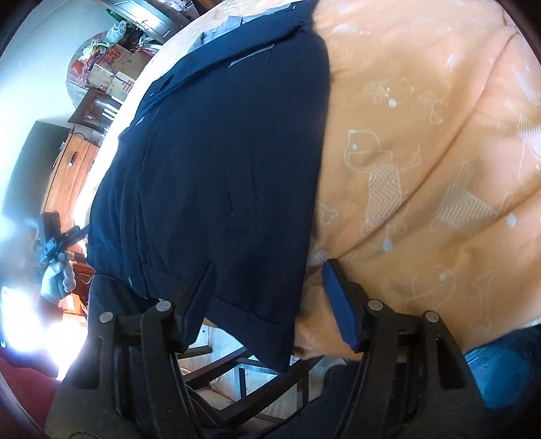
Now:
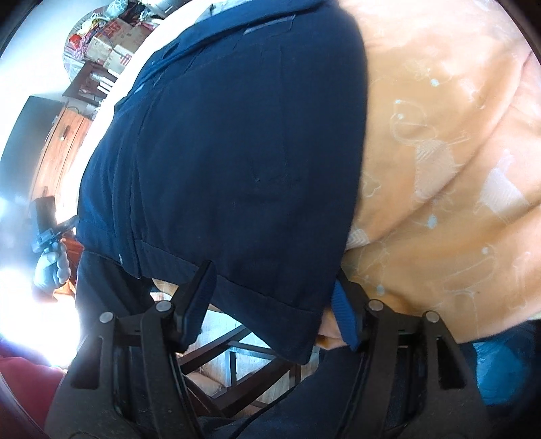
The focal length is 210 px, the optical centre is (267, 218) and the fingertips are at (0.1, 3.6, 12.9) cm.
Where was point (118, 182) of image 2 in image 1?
[124, 213]
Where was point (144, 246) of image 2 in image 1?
[150, 269]
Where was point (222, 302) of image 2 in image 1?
[215, 317]
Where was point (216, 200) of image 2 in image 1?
[202, 231]
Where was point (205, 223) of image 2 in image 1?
[194, 250]
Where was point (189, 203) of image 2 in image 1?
[182, 233]
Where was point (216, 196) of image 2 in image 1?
[201, 227]
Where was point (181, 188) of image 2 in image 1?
[175, 221]
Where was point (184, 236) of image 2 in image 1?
[180, 260]
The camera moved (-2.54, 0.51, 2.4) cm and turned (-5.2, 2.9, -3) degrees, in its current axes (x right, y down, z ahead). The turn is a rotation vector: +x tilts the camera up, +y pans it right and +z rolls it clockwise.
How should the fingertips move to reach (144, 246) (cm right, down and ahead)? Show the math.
In image 1: (150, 269)
Lens distortion: too large to triangulate
Depth by eye: about 17.6 cm
Right of the camera: about -11.9 cm
Down from the camera: about 2.7 cm
From the fingertips = (right, down, depth) - fingertips = (-11.9, 2.7, 17.6) - (0.1, 3.6, 12.9) = (-12.0, -0.9, 4.7) cm
Between the fingers? no
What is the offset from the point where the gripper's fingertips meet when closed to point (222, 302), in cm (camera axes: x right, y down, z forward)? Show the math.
In image 1: (215, 317)
Lens distortion: too large to triangulate
Depth by eye: about 13.7 cm
Right of the camera: about -3.2 cm
Down from the camera: about 5.9 cm
From the fingertips = (right, down, depth) - fingertips = (-3.2, 5.9, 13.7) - (0.1, 3.6, 12.9) = (-3.3, 2.3, 0.8) cm
Between the fingers? no
